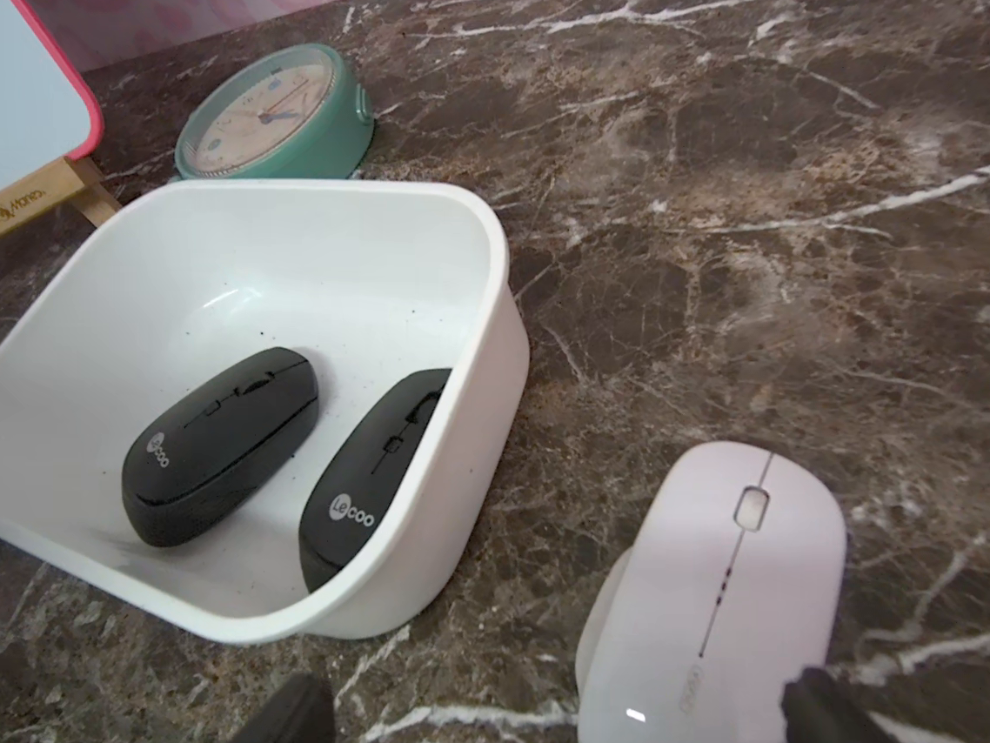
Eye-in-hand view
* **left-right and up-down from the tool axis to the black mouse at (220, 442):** left: 5.6 inches, down: 1.9 inches
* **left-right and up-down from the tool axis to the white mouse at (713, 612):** right: 1.8 inches, down: 1.5 inches
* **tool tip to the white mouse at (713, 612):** 3.1 inches
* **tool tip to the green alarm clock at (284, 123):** 14.8 inches
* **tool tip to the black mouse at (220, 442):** 8.3 inches
